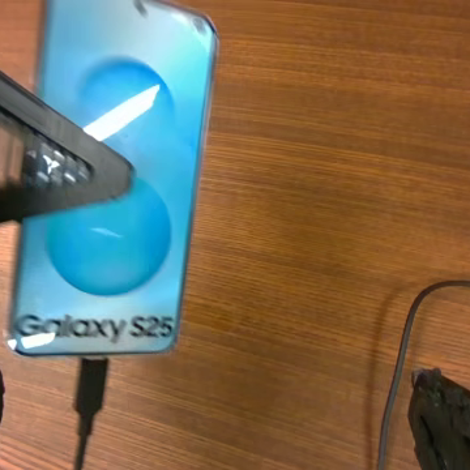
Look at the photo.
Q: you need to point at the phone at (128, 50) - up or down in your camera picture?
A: Shift up, then it points at the phone at (128, 50).
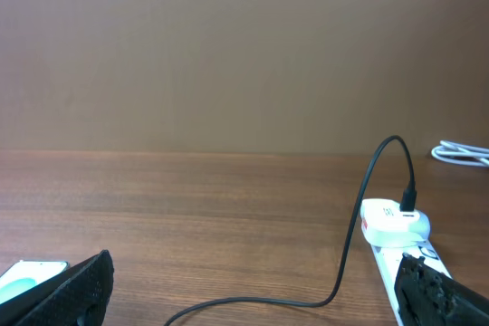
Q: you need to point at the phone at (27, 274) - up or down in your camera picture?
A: Shift down, then it points at the phone at (27, 274).
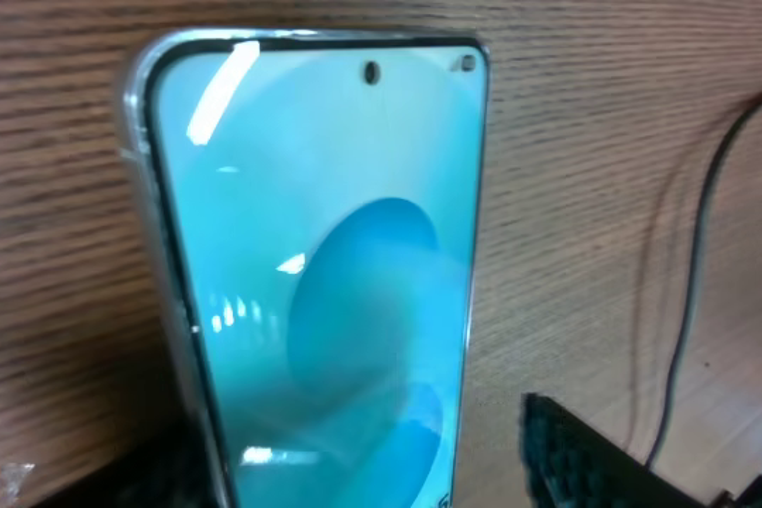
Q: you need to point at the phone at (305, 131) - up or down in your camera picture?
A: Shift up, then it points at the phone at (305, 131).
